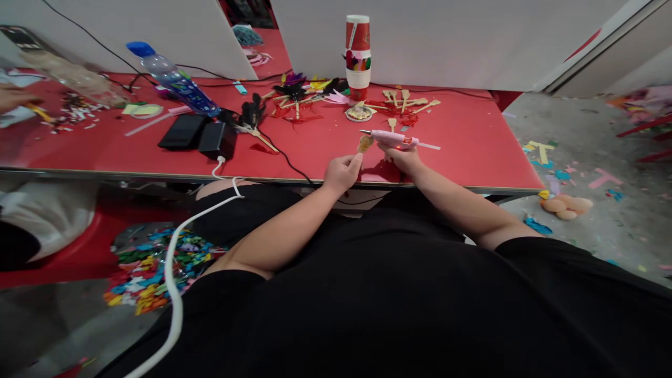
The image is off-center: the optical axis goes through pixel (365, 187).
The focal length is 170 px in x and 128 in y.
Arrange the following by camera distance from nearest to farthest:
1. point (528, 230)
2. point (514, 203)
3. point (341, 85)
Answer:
point (528, 230), point (341, 85), point (514, 203)

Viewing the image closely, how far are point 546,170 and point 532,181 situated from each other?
4.816ft

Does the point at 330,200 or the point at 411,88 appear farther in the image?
the point at 411,88

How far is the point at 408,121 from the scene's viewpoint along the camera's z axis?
1.852 feet

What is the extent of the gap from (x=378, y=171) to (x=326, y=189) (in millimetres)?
159

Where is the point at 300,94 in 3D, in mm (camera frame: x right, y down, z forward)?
(-230, -438, 603)

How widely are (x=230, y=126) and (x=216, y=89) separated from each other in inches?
10.92

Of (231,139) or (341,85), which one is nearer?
(231,139)

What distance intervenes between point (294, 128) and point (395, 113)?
1.113 ft

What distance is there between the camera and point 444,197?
375 millimetres

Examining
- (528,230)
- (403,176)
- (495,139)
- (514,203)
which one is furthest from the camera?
(514,203)

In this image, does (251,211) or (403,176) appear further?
(403,176)

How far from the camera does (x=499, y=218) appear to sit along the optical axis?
0.334 meters

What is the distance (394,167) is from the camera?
460 mm

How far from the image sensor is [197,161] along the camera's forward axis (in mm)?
470

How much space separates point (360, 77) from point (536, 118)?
225.0cm

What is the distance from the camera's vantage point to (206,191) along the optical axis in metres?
0.367

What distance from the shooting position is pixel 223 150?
456mm

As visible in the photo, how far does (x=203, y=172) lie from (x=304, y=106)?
1.342ft

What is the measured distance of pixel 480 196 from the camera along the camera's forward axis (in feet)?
1.200

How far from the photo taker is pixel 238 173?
453 mm

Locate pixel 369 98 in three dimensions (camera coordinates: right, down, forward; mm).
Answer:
(14, -428, 619)

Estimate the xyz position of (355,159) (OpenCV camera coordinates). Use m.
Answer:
(-0.021, -0.081, 0.363)
